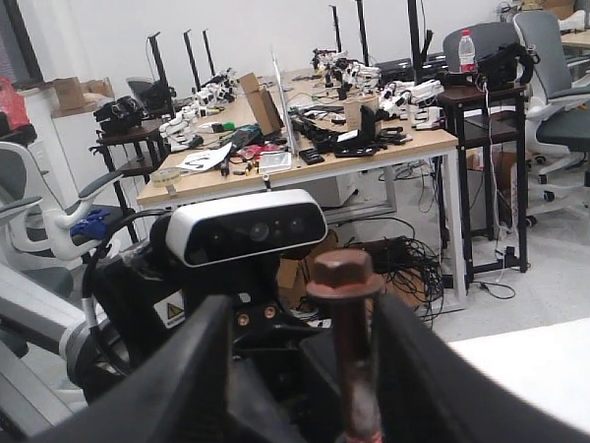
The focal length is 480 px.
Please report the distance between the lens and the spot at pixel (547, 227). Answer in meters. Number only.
2.501
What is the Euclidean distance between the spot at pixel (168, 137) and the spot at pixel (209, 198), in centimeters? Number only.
75.6
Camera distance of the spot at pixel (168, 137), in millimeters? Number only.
2372
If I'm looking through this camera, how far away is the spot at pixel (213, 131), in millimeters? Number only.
2536
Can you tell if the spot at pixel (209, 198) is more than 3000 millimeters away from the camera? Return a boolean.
false
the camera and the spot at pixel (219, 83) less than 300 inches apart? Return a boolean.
true
